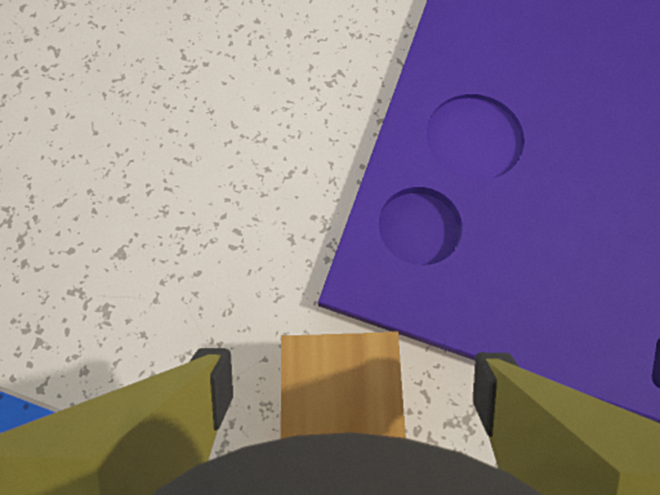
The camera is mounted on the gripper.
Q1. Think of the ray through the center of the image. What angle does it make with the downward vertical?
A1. 18°

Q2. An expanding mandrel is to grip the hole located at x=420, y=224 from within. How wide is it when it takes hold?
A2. 1.3 in

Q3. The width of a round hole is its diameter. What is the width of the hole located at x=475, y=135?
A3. 1.6 in

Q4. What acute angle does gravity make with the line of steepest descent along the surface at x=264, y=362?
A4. 90°

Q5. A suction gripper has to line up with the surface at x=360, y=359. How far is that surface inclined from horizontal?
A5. 0°

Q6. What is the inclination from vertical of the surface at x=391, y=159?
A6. 90°

